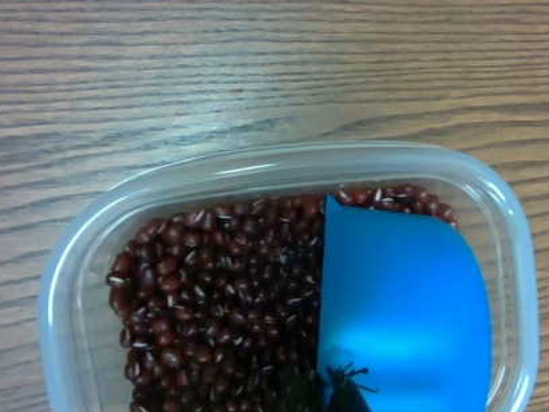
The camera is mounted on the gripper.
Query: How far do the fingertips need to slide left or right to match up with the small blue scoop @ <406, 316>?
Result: Right: 1.9 centimeters
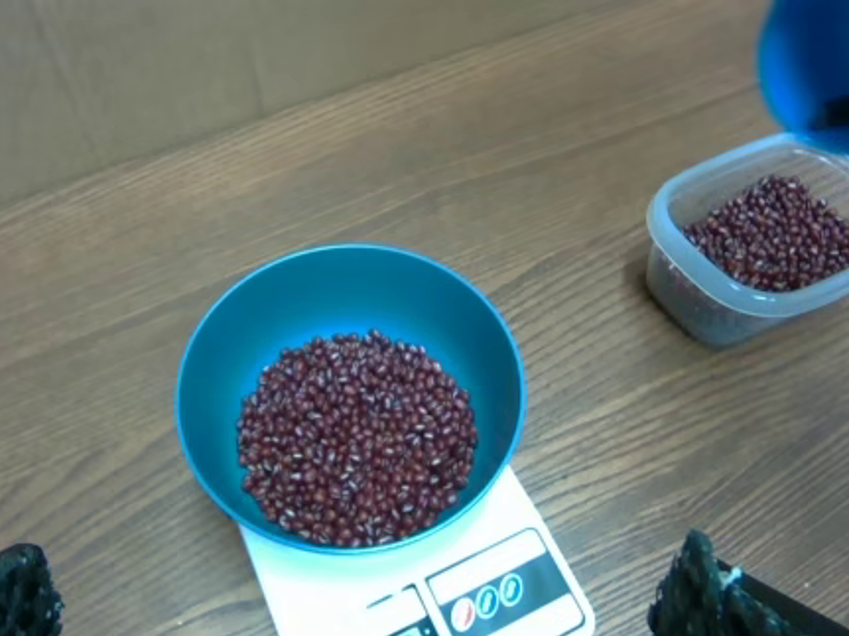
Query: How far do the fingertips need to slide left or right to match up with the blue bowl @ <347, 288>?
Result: Left: 1.2 centimeters
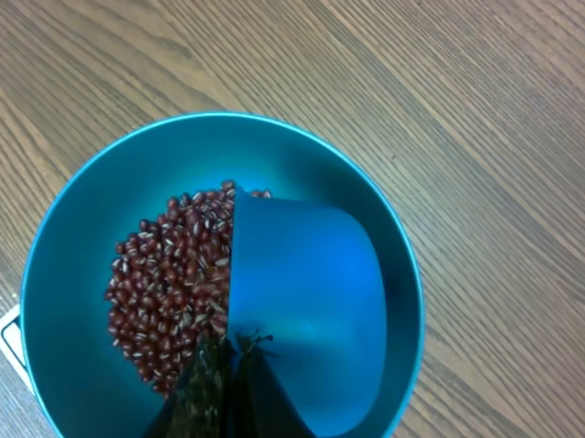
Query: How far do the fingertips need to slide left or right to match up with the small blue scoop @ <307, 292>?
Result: Right: 1.9 centimeters
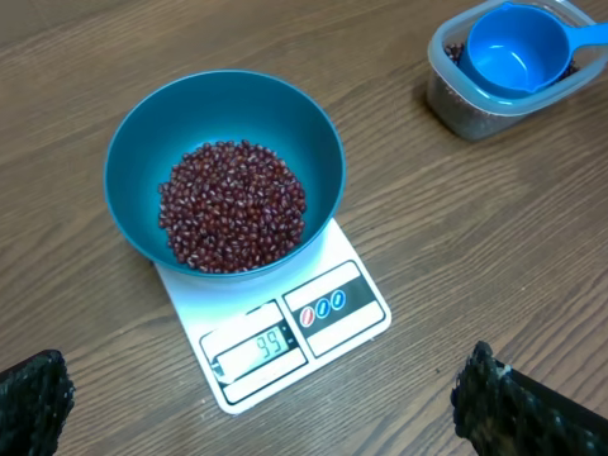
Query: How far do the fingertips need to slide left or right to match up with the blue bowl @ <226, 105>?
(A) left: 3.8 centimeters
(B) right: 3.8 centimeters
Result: A
